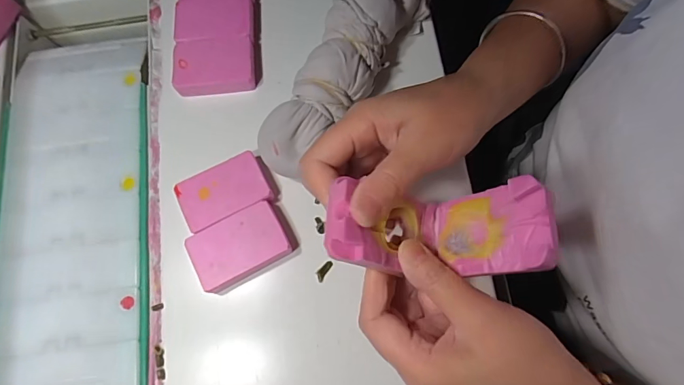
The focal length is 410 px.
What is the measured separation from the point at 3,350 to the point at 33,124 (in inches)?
7.26

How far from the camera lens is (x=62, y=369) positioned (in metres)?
0.302

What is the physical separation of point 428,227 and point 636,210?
112 mm

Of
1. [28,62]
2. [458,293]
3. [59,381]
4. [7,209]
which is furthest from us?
[28,62]

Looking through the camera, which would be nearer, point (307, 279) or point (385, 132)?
point (385, 132)

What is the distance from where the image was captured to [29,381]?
300mm

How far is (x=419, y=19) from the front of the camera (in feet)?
1.218

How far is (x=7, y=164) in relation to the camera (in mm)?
347

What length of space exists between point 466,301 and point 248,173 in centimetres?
19.1

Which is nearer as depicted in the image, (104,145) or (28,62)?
(104,145)

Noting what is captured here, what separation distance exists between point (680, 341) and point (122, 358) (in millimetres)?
349

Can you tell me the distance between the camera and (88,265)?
1.051 feet

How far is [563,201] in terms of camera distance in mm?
300

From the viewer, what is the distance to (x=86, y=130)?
353 millimetres

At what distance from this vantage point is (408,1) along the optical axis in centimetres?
35.1

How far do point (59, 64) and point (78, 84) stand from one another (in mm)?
34

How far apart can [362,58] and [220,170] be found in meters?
0.142

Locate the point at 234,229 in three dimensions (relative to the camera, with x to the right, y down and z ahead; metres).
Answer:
(-0.082, 0.028, 0.315)

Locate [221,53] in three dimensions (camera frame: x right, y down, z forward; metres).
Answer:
(-0.104, -0.121, 0.360)

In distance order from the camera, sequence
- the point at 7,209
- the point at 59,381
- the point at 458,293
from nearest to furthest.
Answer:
the point at 458,293 → the point at 59,381 → the point at 7,209

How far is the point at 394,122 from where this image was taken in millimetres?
231

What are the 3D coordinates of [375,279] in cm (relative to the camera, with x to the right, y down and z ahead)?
(2.0, 5.1, 24.3)

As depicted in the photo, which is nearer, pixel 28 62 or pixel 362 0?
pixel 362 0
